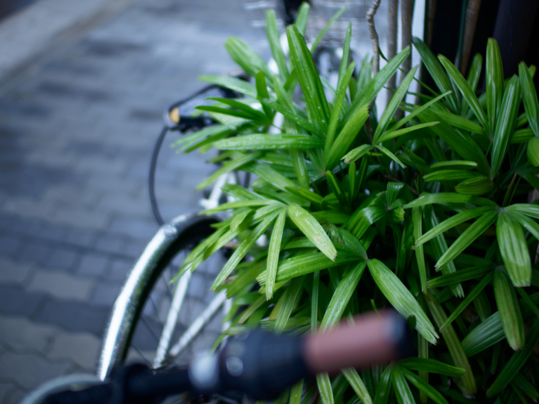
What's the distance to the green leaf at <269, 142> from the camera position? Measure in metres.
about 0.800 m
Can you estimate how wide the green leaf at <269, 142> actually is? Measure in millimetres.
about 25 mm
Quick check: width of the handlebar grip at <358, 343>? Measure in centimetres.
about 3.8 cm
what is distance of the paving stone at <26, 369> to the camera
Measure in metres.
about 1.235 m
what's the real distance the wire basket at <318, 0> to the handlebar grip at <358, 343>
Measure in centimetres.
about 133.2 cm
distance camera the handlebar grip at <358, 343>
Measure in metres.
about 0.399 m
